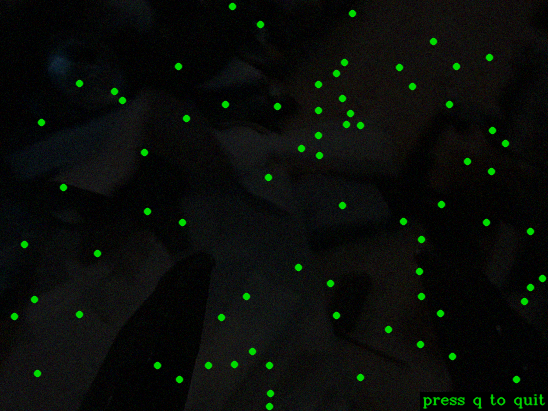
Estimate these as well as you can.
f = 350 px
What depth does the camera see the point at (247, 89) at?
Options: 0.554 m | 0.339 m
0.339 m
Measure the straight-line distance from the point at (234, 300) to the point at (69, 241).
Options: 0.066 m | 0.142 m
0.142 m
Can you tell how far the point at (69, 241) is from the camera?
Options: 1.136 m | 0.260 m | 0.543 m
0.260 m
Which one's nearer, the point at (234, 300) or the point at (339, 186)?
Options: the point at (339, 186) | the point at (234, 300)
the point at (234, 300)
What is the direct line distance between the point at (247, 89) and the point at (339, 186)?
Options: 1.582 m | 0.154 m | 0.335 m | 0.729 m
0.154 m
